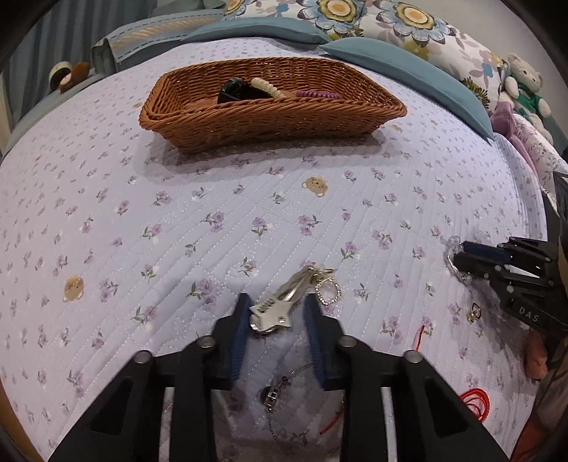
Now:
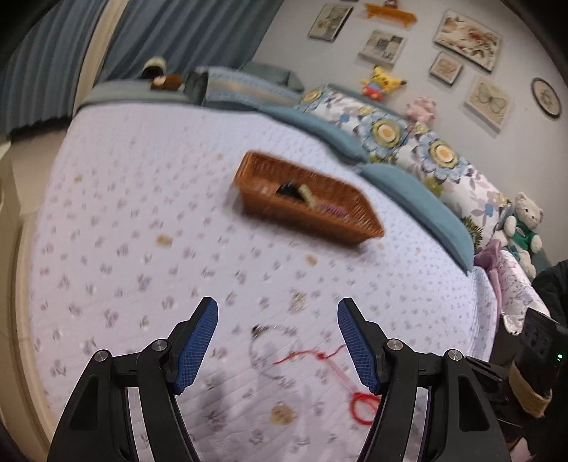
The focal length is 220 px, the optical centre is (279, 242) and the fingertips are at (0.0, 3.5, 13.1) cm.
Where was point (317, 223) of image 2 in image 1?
[300, 123]
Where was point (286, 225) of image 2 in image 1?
[252, 146]
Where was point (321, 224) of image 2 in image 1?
[306, 121]
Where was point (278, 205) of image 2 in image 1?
[225, 117]
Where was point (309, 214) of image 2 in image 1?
[281, 112]
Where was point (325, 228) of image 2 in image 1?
[315, 125]
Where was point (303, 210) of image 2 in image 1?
[269, 108]
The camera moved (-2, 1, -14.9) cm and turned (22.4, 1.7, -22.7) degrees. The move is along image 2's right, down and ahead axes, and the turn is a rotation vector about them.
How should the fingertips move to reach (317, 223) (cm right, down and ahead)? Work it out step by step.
Same point in image 1: (300, 123)
Lens distortion: too large to triangulate
Estimated depth ≈ 37.1 cm
Right of the camera = (x − centre x) × depth / focal length = (317 − 279) × 37.1 / 220 = 6.4 cm
Down from the camera = (y − centre y) × depth / focal length = (223 − 242) × 37.1 / 220 = -3.2 cm
From the fingertips = (right, down, depth) − fingertips = (6.4, -3.2, 37.1) − (0.0, 3.5, 13.1) = (6.4, -6.7, 24.0) cm
Between the fingers? no
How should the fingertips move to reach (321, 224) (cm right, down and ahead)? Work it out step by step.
Same point in image 1: (306, 121)
Lens distortion: too large to triangulate
Estimated depth ≈ 36.9 cm
Right of the camera ≈ 7.1 cm
Down from the camera ≈ -3.2 cm
From the fingertips = (right, down, depth) − fingertips = (7.1, -3.2, 36.9) − (0.0, 3.5, 13.1) = (7.1, -6.7, 23.8) cm
Between the fingers? no
